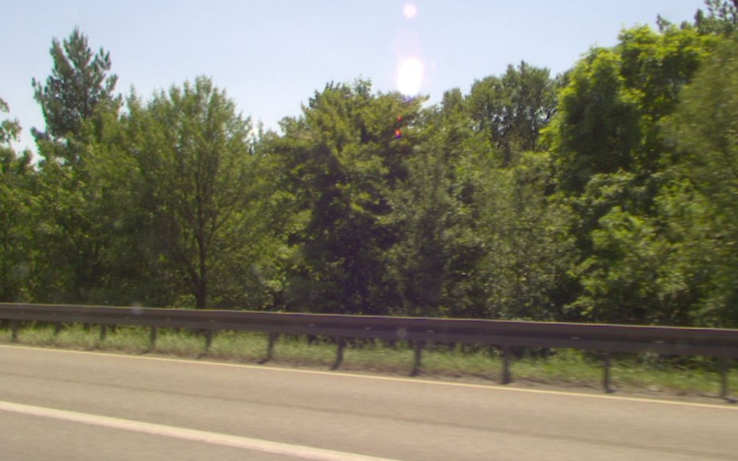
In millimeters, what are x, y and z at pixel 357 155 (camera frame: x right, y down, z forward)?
(-300, -1932, 20981)

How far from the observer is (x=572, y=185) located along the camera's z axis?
2137cm

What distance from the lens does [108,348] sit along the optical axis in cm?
1392

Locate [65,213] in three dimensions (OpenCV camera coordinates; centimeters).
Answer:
(-904, -48, 2330)

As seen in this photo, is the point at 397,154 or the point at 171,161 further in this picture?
the point at 397,154

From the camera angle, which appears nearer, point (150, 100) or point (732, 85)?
point (732, 85)

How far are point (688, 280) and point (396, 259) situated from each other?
7141 millimetres

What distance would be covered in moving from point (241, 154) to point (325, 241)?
19.7 feet

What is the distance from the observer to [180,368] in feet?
36.3

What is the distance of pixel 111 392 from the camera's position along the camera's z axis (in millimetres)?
9153

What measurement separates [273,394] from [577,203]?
13.0 meters

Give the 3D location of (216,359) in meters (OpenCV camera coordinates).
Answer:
(-2.44, 1.98, 12.40)

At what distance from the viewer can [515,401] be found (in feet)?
27.4

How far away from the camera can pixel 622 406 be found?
26.5 ft

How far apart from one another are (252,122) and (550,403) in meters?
15.8

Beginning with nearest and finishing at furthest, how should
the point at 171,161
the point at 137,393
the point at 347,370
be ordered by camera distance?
the point at 137,393 < the point at 347,370 < the point at 171,161

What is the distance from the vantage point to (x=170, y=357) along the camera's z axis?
12390 mm

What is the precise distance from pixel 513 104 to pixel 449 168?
76.5 ft

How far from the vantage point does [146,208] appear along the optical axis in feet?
74.0

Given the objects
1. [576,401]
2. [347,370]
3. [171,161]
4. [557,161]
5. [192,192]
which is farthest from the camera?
[557,161]

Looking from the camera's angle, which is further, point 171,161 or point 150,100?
point 150,100

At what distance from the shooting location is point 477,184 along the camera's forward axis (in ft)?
72.2

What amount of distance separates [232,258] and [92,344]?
29.4 ft
